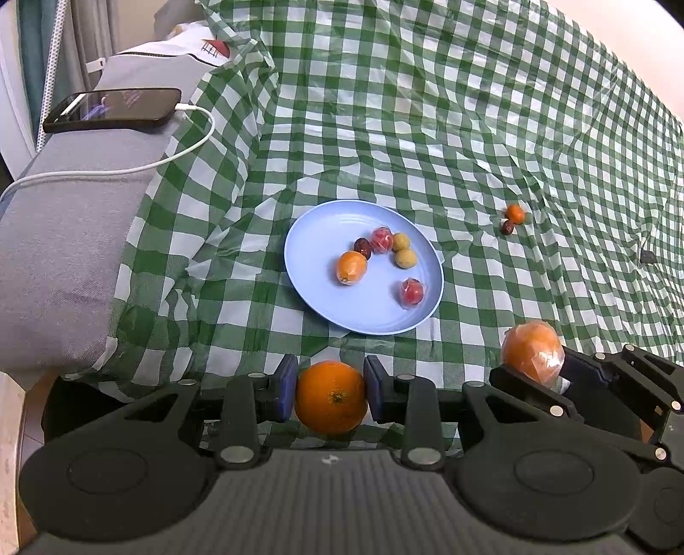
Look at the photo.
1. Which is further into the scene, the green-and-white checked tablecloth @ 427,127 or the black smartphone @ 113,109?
Looks like the green-and-white checked tablecloth.
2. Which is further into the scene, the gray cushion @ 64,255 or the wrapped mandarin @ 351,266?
Looks like the wrapped mandarin.
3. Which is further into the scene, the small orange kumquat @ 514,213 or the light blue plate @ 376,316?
Looks like the small orange kumquat.
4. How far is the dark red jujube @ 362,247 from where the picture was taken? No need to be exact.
It's 39cm away.
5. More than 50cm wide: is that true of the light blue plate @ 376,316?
Nope
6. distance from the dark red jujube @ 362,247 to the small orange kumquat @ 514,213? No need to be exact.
Close to 33cm.
